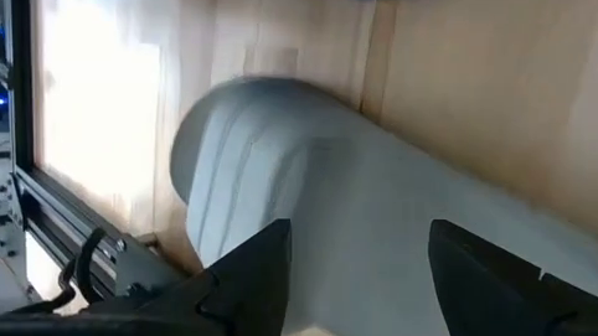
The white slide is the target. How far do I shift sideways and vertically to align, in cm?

left: 3.0; up: 0.7

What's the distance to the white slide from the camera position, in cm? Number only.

15.9

